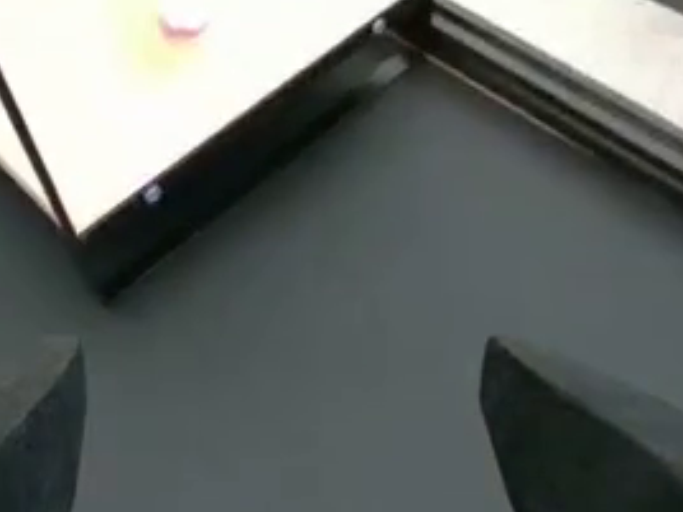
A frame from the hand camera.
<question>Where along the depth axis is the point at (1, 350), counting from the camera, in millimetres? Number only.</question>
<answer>320</answer>
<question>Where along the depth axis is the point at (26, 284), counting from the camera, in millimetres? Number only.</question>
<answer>337</answer>
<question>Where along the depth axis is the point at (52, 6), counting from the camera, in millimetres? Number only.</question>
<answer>368</answer>
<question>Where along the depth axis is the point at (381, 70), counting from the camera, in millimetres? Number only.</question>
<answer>391</answer>
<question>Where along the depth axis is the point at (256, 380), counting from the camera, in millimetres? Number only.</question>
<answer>316</answer>
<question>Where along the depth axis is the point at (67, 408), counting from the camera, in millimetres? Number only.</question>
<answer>90</answer>
